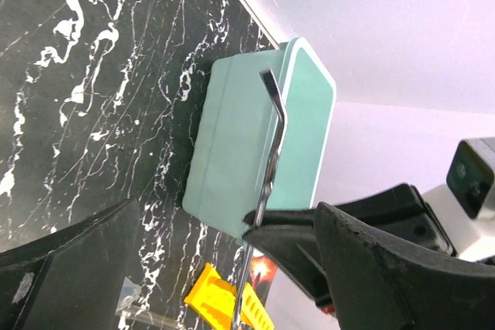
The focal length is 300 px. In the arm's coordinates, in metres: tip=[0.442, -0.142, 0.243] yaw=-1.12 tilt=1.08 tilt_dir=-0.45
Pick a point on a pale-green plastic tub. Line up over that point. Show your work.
Pale-green plastic tub: at (238, 115)
Spot straight below the gripper: (22, 145)
Gap right in the image ~ 0.235 m
Gap up in the image ~ 0.010 m
Image right, in the arm's axes = (cos(yaw), sin(yaw)) = (cos(-1.12), sin(-1.12)) = (0.436, -0.900)
Image up, in the arm's axes = (-sin(yaw), cos(yaw)) = (0.900, 0.436)
Move = gap right * image right + gap up * image up = 0.235 * (0.436, -0.900) + 0.010 * (0.900, 0.436) = (0.111, -0.207) m
New position = tip + move = (0.442, -0.142) + (0.111, -0.207) = (0.553, -0.349) m
Length of the move = sqrt(0.111**2 + (-0.207)**2) = 0.235 m
Lined up before the move (within 0.02 m)? 0.235 >= 0.02, so no
